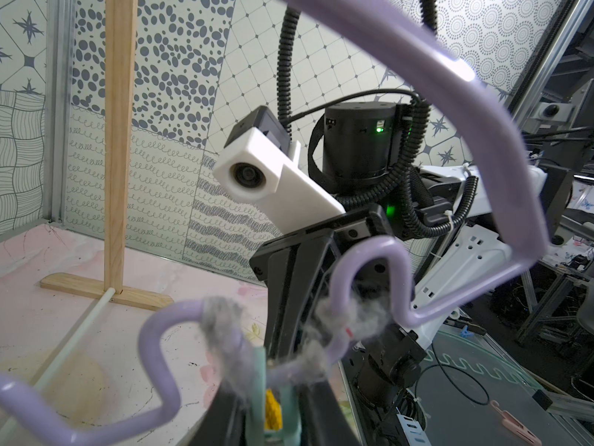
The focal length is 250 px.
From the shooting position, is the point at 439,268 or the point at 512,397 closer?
the point at 439,268

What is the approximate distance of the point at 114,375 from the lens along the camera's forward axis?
1.077 ft

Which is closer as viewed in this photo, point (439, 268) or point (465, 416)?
point (439, 268)

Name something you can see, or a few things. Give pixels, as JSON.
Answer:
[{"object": "hanger", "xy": [489, 112]}]

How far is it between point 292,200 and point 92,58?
0.64 m

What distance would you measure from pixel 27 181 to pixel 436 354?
1.02 meters

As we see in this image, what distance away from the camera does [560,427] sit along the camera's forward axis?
23.62 inches

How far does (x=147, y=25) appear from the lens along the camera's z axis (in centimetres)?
48.9

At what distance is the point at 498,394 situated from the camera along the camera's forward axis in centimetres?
61.5

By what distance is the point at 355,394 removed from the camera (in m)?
0.45

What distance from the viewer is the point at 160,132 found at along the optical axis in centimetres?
56.3

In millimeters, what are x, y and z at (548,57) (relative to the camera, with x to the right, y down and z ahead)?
(540, -336, 586)

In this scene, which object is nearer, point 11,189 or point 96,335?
point 96,335

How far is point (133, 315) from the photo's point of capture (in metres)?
0.42

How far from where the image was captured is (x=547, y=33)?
0.60 m

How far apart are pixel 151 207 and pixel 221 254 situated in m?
0.22

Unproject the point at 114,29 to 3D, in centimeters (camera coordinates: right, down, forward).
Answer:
(-19.9, -19.7, 24.9)

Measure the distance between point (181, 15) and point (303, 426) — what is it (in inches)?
26.28
